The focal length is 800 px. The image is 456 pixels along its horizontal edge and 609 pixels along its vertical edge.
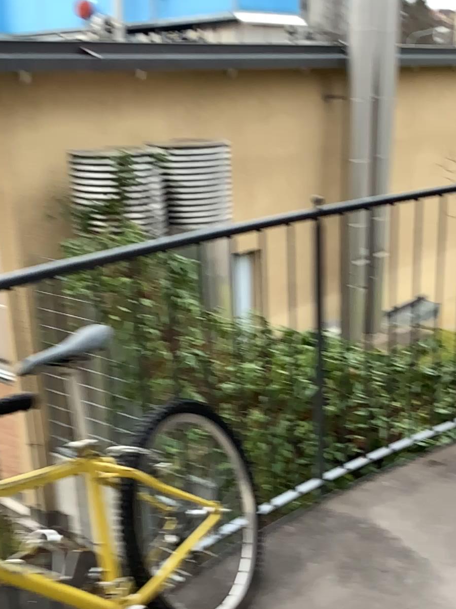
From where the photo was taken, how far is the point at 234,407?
8.35ft

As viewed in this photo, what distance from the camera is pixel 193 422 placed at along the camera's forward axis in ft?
7.55

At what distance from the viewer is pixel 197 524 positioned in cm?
213

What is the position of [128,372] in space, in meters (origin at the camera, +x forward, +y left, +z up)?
(2.11, 0.26, -0.18)

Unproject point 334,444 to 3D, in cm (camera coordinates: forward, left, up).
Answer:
(291, -39, -51)

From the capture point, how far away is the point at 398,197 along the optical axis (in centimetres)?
295

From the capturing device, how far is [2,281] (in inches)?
70.9

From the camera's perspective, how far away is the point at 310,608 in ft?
7.23

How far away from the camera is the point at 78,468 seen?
72.1 inches

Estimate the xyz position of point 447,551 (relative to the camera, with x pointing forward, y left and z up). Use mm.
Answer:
(2469, -687, -771)

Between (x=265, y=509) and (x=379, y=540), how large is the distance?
378 millimetres

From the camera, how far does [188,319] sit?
7.65ft

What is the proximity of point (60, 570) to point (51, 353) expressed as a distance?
1.76 ft

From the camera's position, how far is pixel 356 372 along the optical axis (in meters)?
2.93
